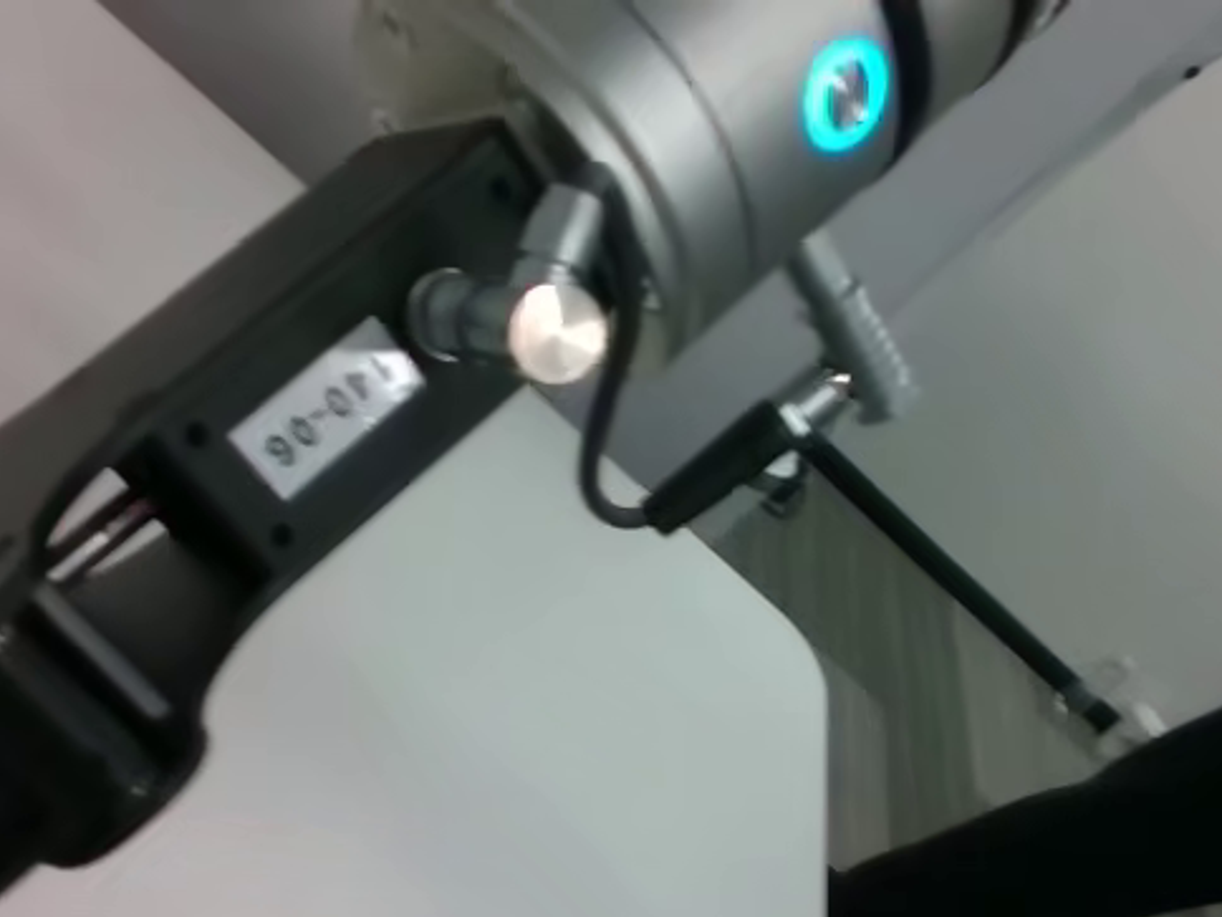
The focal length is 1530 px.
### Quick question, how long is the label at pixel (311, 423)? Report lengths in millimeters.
Around 20 mm, longest side.

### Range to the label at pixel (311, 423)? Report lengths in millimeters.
156 mm, roughly.

